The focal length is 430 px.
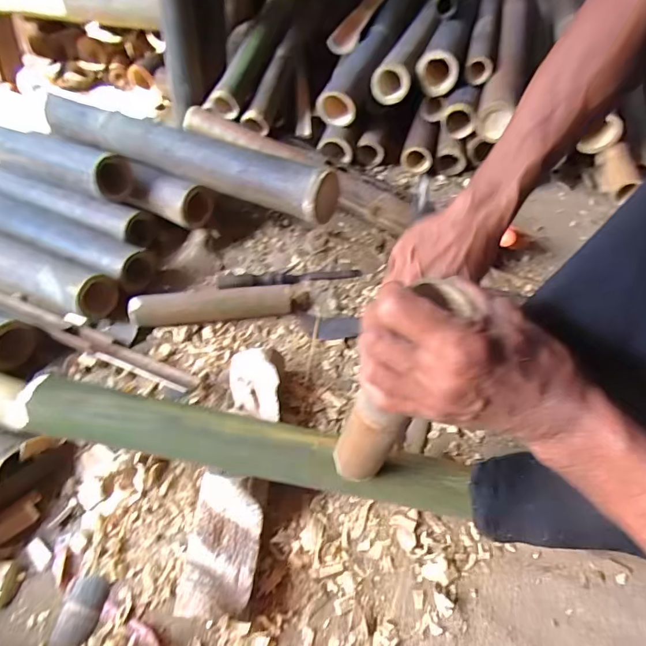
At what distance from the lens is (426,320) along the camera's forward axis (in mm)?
248

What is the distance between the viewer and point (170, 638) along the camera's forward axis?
0.420 m

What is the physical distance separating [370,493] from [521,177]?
0.335 m

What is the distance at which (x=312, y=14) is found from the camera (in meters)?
1.104

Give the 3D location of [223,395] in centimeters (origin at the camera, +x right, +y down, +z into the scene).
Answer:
(-13.5, 9.9, 58.6)

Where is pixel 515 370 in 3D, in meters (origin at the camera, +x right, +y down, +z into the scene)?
(0.111, 0.027, 0.249)

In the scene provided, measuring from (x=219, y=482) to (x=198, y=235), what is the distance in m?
0.432

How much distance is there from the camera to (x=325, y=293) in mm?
697

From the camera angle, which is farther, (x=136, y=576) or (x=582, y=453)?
(x=136, y=576)

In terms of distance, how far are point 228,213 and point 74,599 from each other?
0.618m

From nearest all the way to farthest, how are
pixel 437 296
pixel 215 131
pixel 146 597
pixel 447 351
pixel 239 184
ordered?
pixel 447 351 < pixel 437 296 < pixel 146 597 < pixel 239 184 < pixel 215 131

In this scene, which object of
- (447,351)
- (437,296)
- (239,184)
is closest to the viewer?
(447,351)

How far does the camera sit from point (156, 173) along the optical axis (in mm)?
745

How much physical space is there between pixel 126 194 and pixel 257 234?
22.8 cm

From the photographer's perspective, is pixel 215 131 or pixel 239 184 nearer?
pixel 239 184

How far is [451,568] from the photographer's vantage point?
45.6 centimetres

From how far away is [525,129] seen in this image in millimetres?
365

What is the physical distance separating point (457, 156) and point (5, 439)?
34.09 inches

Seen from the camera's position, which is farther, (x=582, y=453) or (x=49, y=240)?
(x=49, y=240)

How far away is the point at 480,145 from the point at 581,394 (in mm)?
705

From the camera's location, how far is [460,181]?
34.62 inches

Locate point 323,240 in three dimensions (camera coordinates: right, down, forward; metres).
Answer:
(0.001, -0.146, 0.767)

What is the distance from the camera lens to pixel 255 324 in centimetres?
66.0
